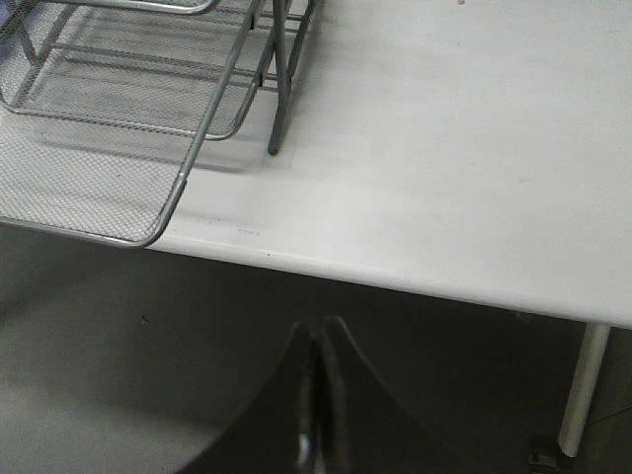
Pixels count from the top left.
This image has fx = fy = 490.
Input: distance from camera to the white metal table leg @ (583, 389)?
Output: 788 millimetres
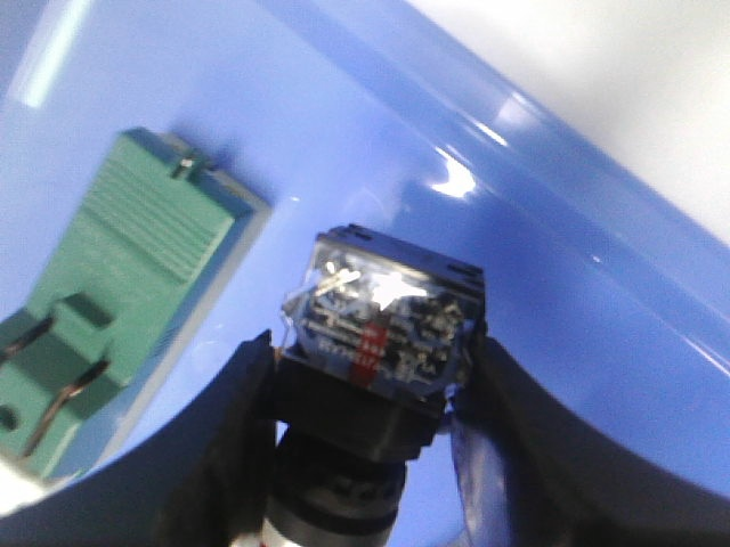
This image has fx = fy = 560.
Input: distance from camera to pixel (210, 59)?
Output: 184 millimetres
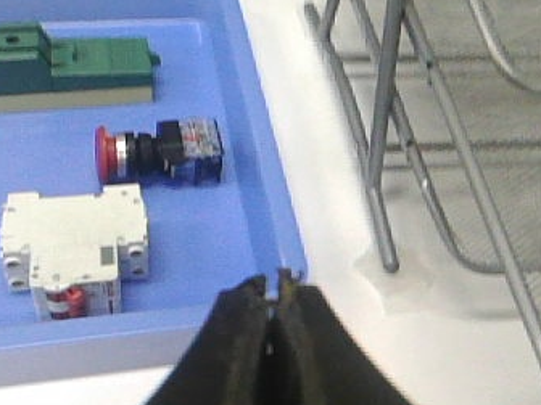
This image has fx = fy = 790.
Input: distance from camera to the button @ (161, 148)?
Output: 477 millimetres
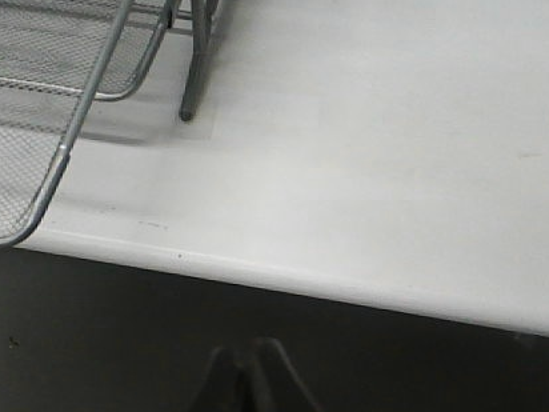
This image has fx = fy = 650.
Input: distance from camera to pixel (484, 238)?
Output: 442 millimetres
